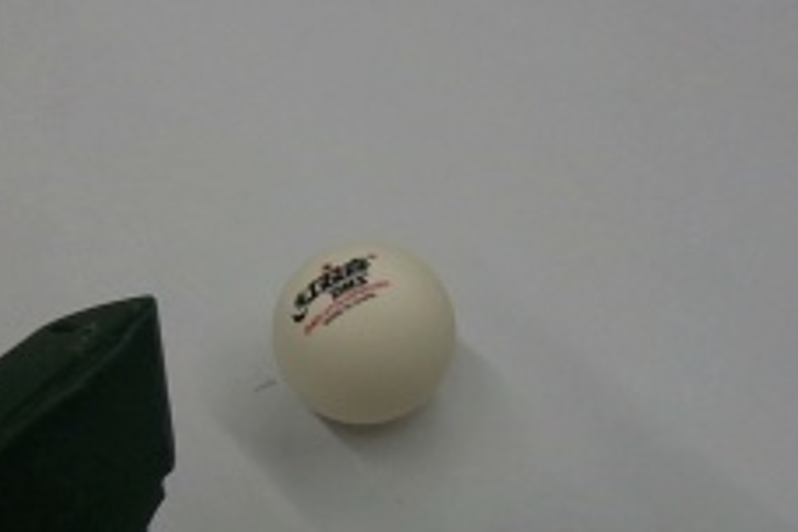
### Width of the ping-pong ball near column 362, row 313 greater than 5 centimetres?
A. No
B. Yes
A

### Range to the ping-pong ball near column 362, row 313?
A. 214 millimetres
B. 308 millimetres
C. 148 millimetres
C

